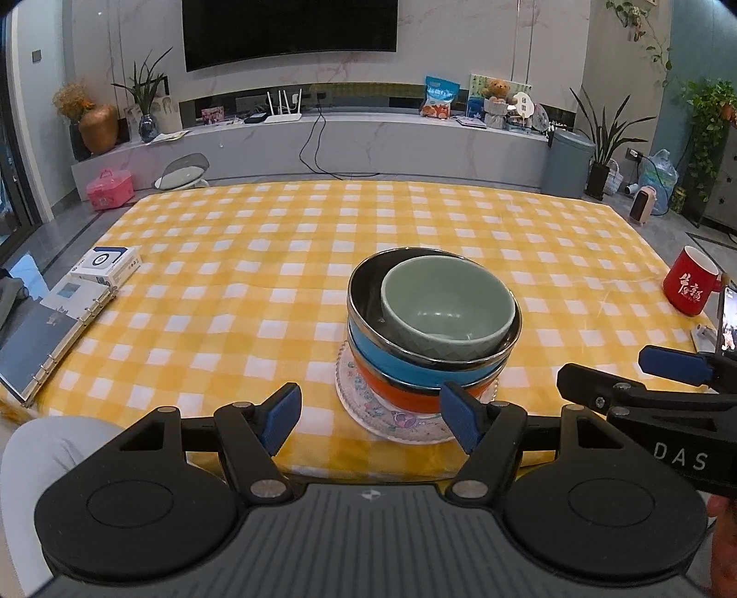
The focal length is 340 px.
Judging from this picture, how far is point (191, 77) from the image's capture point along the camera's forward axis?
4.820ft

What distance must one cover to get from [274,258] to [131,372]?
23.6cm

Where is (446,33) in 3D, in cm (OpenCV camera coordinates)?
(40.2, -144.6, 135.3)

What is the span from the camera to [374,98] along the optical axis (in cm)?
164.5

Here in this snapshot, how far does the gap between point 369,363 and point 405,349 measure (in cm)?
2.7

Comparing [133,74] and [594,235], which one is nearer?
[594,235]

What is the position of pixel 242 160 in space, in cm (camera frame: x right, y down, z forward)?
(-67.7, -78.4, 163.2)

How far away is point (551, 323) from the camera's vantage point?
0.364 metres

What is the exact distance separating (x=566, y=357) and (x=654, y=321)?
20.1 centimetres

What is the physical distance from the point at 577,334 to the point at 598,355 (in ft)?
0.121

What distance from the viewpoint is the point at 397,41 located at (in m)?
1.403

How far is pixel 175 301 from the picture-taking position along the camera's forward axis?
37.7 cm

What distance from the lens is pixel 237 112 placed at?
5.427ft

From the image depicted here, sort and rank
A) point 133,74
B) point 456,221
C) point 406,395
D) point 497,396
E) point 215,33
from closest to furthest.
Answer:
point 406,395 → point 497,396 → point 456,221 → point 215,33 → point 133,74

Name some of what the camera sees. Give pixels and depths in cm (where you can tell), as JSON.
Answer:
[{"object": "pale green bowl", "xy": [447, 313], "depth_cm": 25.1}, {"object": "orange bowl", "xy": [401, 395], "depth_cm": 21.7}, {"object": "clear flowered plate", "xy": [392, 421]}, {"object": "binder", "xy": [42, 340]}, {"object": "yellow checked table", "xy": [323, 257], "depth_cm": 44.8}, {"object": "blue steel-rimmed bowl", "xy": [414, 370], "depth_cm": 19.7}]

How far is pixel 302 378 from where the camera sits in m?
0.304

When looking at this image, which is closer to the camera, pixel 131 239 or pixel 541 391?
pixel 541 391

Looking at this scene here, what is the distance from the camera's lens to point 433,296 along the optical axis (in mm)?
254
